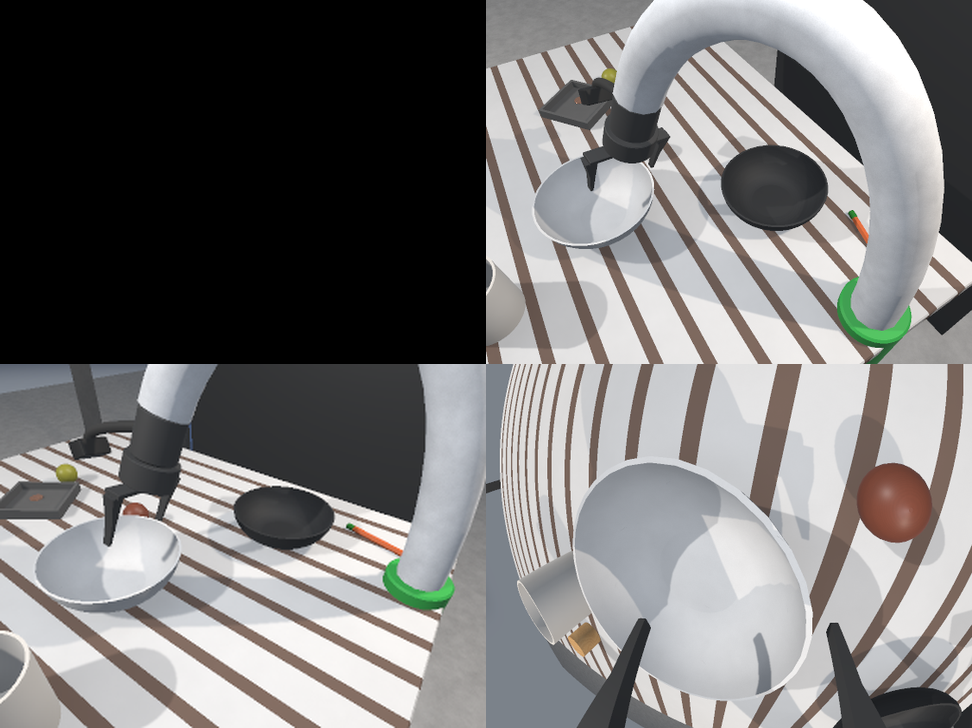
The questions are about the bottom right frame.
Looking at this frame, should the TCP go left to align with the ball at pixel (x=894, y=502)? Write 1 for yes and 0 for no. 0
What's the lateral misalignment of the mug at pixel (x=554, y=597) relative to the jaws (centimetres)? 19.9 left
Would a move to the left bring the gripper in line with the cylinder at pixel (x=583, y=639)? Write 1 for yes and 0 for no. 1
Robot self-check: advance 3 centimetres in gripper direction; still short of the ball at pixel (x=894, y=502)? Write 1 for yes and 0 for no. 0
